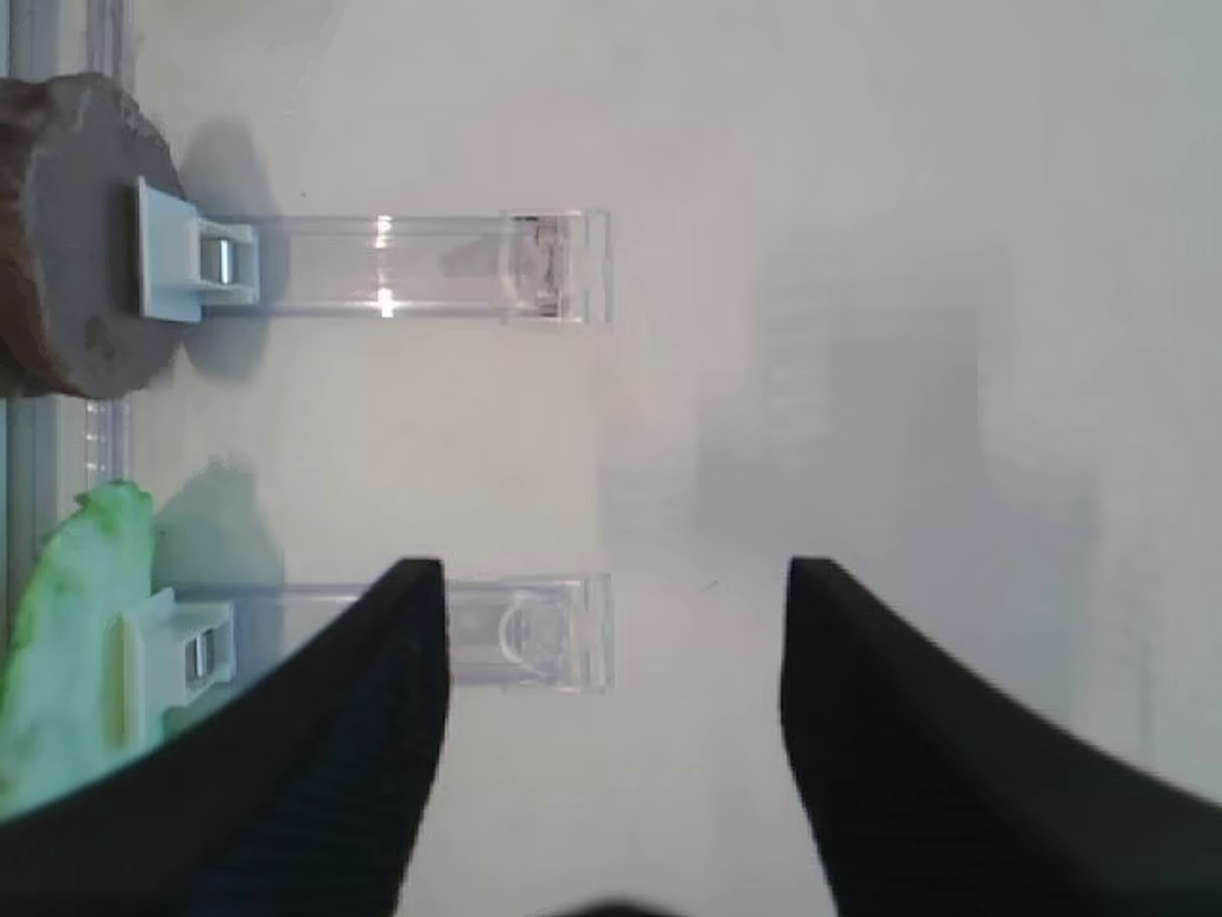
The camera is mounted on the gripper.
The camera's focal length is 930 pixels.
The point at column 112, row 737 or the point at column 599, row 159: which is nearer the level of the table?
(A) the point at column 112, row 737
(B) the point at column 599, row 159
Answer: B
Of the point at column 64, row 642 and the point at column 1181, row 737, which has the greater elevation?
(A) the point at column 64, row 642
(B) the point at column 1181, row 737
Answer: A
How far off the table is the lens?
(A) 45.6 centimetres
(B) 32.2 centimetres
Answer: B
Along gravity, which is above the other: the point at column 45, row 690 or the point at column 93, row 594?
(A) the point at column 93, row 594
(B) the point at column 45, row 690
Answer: B
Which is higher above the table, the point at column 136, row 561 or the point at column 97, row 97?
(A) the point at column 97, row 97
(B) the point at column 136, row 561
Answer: A
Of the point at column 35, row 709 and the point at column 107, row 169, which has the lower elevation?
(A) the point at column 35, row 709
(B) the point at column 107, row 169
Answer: B
